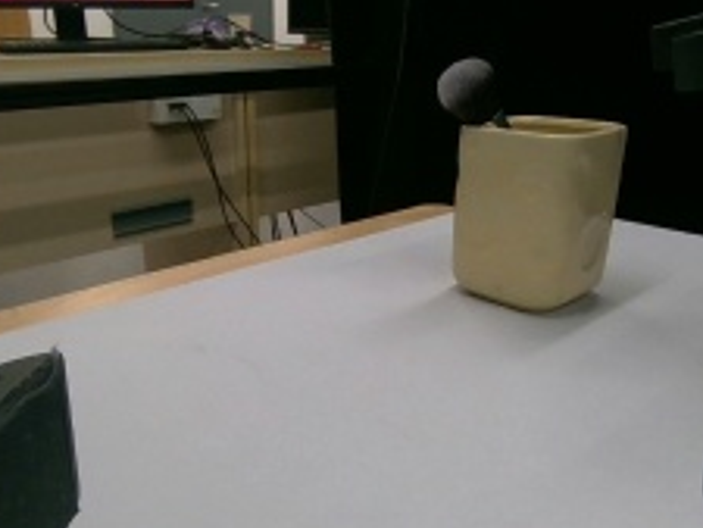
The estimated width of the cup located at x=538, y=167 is ninety-six millimetres.
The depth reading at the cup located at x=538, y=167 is three hundred eighty-seven millimetres.
